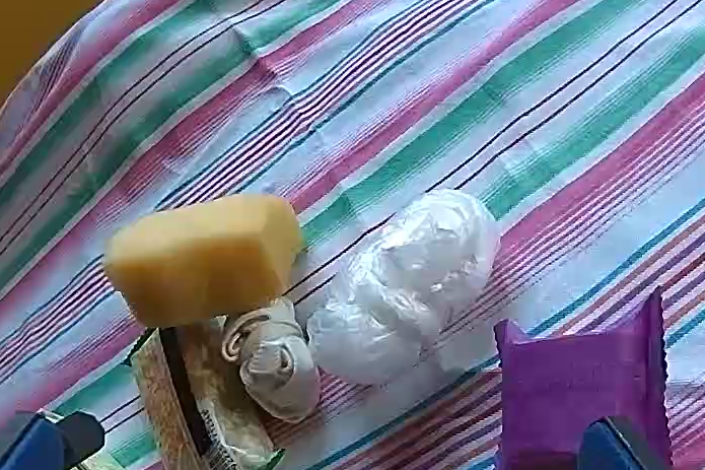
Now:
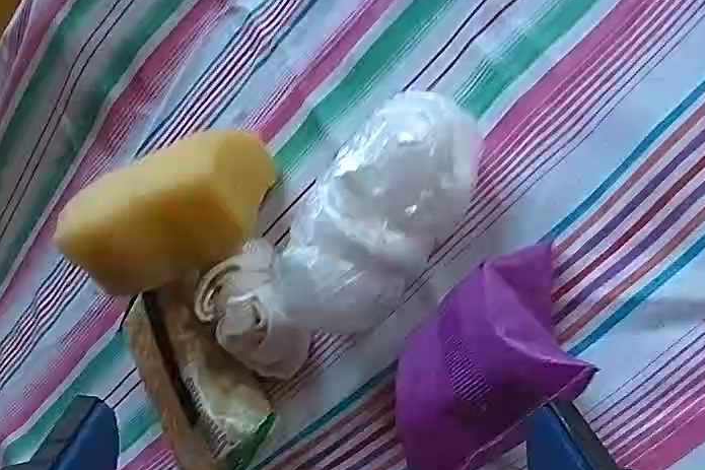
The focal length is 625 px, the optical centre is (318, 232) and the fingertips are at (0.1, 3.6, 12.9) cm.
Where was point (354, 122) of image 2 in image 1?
[386, 208]
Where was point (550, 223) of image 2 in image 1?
[549, 313]
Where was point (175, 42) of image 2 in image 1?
[214, 109]
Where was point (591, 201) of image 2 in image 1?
[586, 298]
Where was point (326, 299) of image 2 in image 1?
[358, 351]
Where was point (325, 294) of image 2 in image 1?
[357, 347]
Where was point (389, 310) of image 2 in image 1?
[402, 370]
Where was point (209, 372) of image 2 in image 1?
[222, 407]
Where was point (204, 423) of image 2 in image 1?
[215, 452]
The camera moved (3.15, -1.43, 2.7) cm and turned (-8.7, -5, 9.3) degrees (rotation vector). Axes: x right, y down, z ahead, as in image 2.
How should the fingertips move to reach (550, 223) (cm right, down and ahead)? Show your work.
Match in image 1: (549, 313)
Lens distortion: too large to triangulate
Depth by eye ~ 16.8 cm
Right of the camera ~ 6.5 cm
Down from the camera ~ -0.3 cm
Offset = (right, down, depth) - fingertips = (6.5, -0.3, 16.8) - (0.1, 3.6, 12.9) = (6.4, -3.9, 3.9) cm
Between the fingers? no
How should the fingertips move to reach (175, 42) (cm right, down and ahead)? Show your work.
Match in image 1: (214, 109)
Lens distortion: too large to triangulate
Depth by eye ~ 32.0 cm
Right of the camera ~ -7.7 cm
Down from the camera ~ -10.3 cm
Offset = (right, down, depth) - fingertips = (-7.7, -10.3, 32.0) - (0.1, 3.6, 12.9) = (-7.8, -13.9, 19.1) cm
Between the fingers? no
